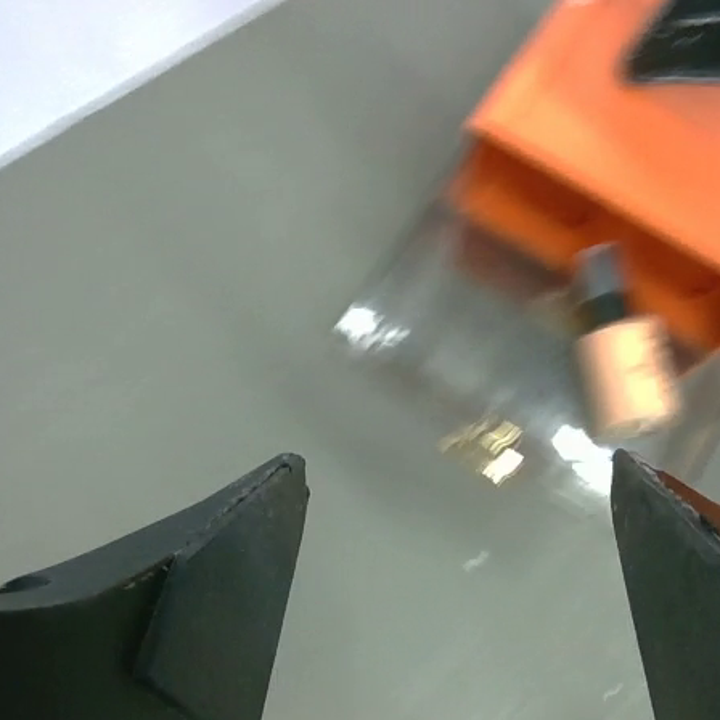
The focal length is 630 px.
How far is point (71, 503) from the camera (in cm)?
36.0
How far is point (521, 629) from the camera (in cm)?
36.4
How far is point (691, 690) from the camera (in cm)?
9.8
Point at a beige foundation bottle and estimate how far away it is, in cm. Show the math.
Pixel: (630, 386)
Endpoints: (601, 244), (639, 433)
Apparent size = sqrt((639 - 601)**2 + (433 - 244)**2) = 193 px
Actual size ~ 9.7 cm
Distance from the camera = focal length * actual size / apparent size = 630 * 9.7 / 193 = 31.7 cm
